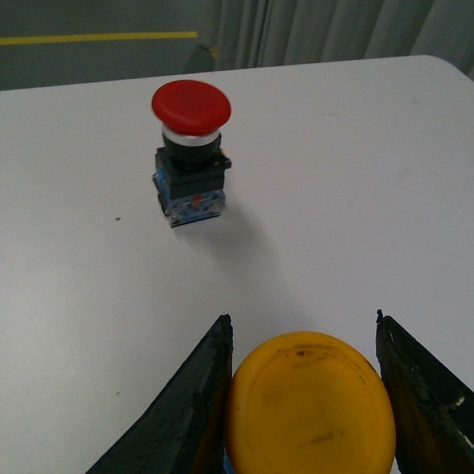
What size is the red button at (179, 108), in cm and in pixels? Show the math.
Physical span ~ 3.7 cm
Endpoints: (152, 108), (230, 108)
Span in pixels = 230 - 152 = 78 px
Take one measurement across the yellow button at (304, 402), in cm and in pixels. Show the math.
Physical span ~ 3.3 cm
Endpoints: (228, 402), (389, 402)
Span in pixels = 389 - 228 = 161 px
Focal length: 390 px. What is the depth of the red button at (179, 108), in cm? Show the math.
Depth = focal length * physical span / span in pixels = 390 * 3.7 / 78 = 18.5 cm
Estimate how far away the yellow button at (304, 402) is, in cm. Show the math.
Depth = focal length * physical span / span in pixels = 390 * 3.3 / 161 = 8.0 cm
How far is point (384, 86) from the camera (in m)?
0.39
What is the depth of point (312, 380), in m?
0.08
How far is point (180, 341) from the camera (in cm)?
19.5
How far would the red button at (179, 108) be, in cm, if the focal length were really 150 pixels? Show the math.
Depth = focal length * physical span / span in pixels = 150 * 3.7 / 78 = 7.1 cm
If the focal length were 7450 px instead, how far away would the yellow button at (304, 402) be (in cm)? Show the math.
Depth = focal length * physical span / span in pixels = 7450 * 3.3 / 161 = 152.7 cm
